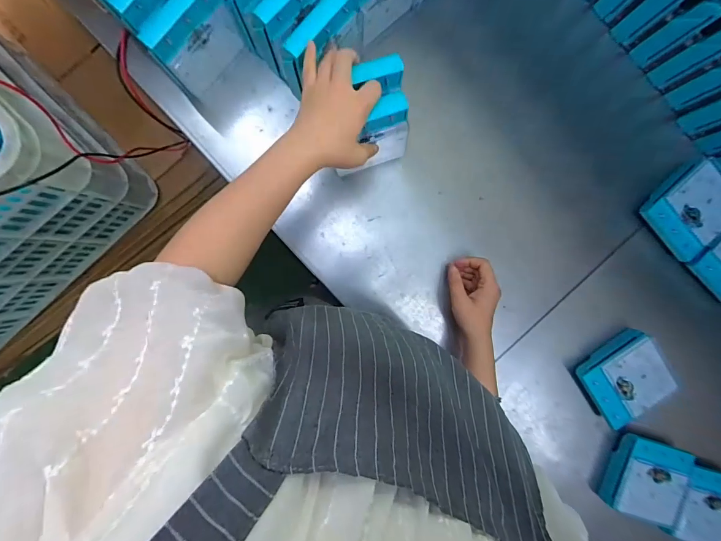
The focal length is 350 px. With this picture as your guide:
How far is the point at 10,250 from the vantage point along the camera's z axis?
20.54 inches

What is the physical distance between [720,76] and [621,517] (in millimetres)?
616

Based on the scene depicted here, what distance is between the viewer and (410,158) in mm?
658

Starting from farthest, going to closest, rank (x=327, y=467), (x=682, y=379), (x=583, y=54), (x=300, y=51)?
(x=682, y=379)
(x=583, y=54)
(x=300, y=51)
(x=327, y=467)

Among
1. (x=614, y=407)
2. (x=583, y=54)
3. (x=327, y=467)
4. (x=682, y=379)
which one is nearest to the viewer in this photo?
(x=327, y=467)

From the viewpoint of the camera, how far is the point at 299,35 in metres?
0.381

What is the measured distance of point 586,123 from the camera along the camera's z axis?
54.8 centimetres

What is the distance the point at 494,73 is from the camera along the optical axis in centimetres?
57.9

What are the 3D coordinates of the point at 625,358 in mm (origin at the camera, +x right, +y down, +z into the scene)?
(378, 125, 476)

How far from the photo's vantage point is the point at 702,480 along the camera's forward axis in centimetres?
48.8

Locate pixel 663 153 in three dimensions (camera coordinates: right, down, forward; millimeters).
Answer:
(451, -174, 505)

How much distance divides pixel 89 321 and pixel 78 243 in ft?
1.735

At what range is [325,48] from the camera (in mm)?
404

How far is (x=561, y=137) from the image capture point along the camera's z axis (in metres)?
0.557

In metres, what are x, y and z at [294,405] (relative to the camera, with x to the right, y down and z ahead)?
(-0.037, 0.078, 0.200)

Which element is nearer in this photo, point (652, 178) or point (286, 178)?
point (286, 178)

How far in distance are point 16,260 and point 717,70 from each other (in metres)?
1.022

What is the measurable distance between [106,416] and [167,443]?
43 mm

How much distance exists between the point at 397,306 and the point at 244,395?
1.092 ft

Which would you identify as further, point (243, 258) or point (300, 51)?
point (300, 51)

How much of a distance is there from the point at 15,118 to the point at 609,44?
777mm

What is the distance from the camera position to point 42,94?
0.600m

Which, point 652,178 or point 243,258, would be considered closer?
point 243,258
